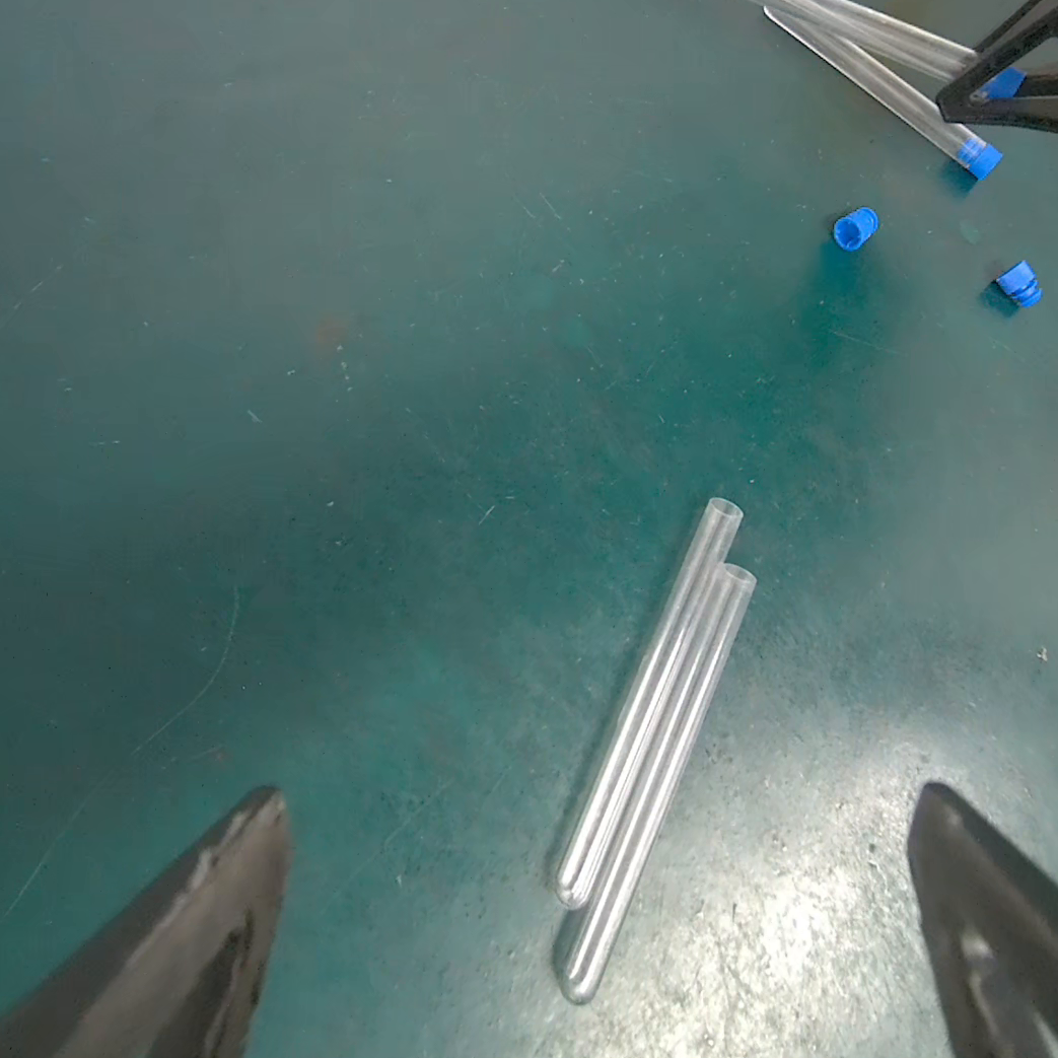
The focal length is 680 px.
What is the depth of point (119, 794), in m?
0.225
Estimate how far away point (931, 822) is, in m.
0.091
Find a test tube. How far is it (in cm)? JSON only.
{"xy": [862, 69], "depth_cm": 40.9}
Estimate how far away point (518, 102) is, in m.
0.354
